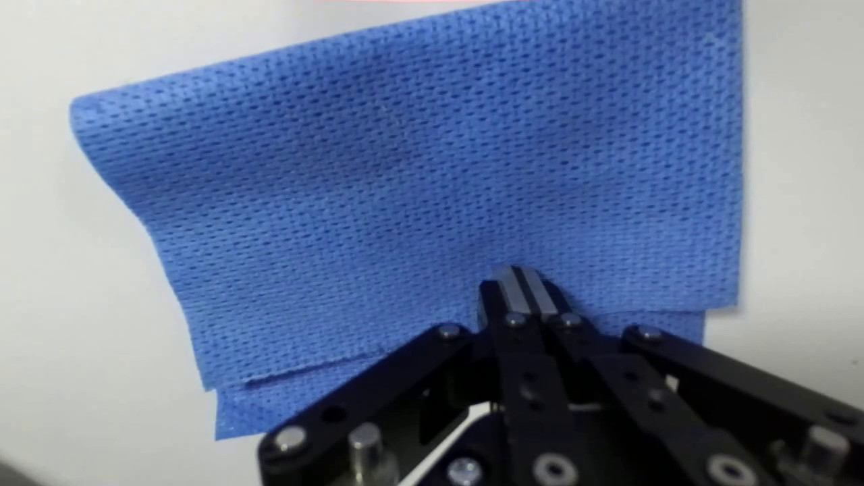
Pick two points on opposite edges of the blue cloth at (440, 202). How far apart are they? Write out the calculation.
Actual size ~ 19.1 cm
Edge pixels: (162, 262), (741, 138)
Size in the image = sqrt((741 - 162)**2 + (262 - 138)**2) = 592 px
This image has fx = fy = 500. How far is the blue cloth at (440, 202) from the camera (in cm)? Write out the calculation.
Distance from the camera = focal length * actual size / size in the image = 500 * 19.1 / 592 = 16.1 cm
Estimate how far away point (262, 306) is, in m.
0.18
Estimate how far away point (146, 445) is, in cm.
20.8
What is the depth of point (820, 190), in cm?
17.6
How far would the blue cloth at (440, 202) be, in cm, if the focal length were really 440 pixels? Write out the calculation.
Distance from the camera = focal length * actual size / size in the image = 440 * 19.1 / 592 = 14.2 cm
